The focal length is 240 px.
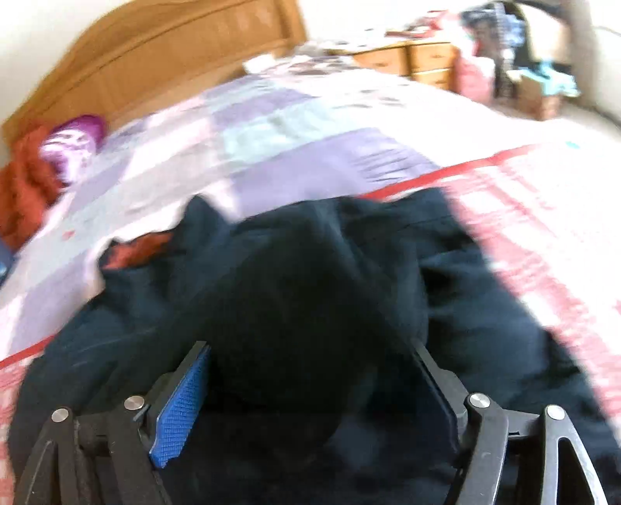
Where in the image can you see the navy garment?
[311, 272]

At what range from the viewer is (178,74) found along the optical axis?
1.154 m

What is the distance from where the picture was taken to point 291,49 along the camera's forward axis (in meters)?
1.278

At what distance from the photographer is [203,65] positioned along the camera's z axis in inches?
46.20
